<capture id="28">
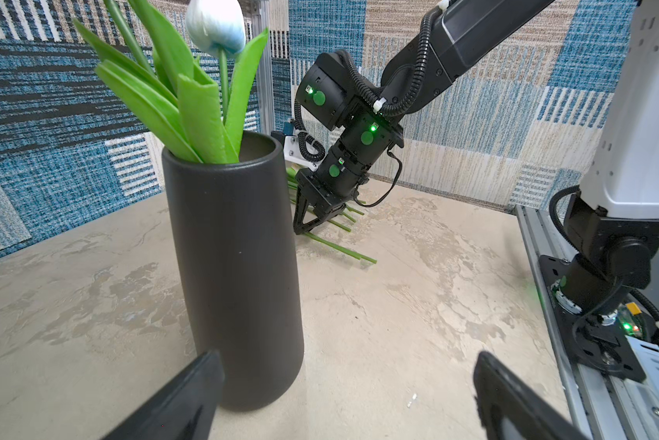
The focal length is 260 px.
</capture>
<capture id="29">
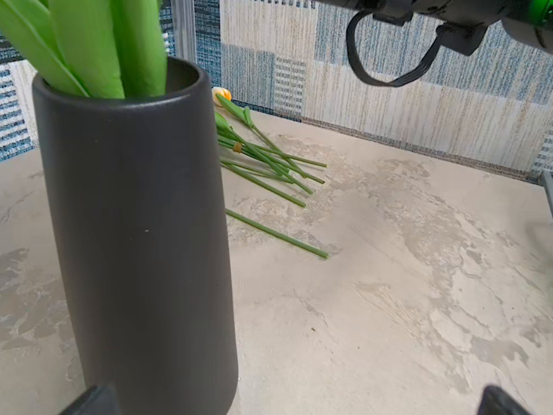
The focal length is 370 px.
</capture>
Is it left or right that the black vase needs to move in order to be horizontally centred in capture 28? right
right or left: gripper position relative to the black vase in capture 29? right
